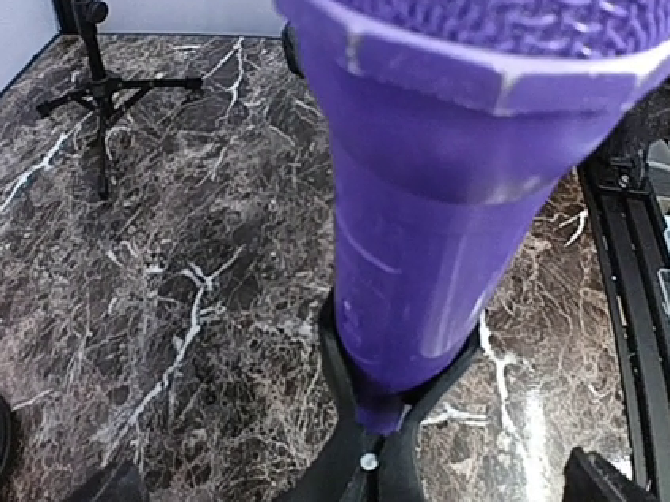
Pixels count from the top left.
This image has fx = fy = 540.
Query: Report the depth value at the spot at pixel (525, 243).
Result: 46 cm
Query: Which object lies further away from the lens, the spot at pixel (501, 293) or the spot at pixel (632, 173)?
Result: the spot at pixel (632, 173)
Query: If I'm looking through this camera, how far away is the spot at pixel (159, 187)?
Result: 49 cm
